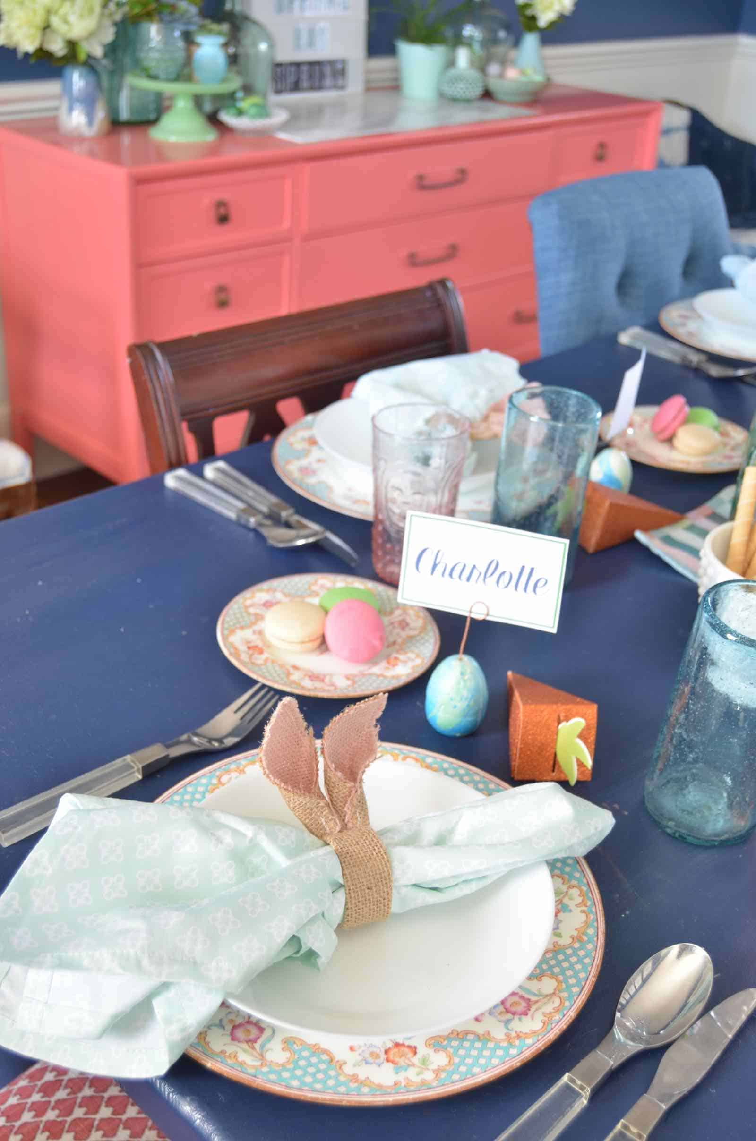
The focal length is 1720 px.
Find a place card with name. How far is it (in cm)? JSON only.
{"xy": [483, 571], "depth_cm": 110.7}
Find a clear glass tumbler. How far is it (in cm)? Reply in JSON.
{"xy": [546, 464], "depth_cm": 125.3}
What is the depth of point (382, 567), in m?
1.256
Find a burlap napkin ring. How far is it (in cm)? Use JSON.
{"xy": [339, 796], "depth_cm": 95.6}
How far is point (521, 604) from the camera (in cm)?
110.8
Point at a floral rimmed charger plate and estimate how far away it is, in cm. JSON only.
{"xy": [420, 1053], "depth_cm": 87.6}
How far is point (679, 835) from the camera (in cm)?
103.2
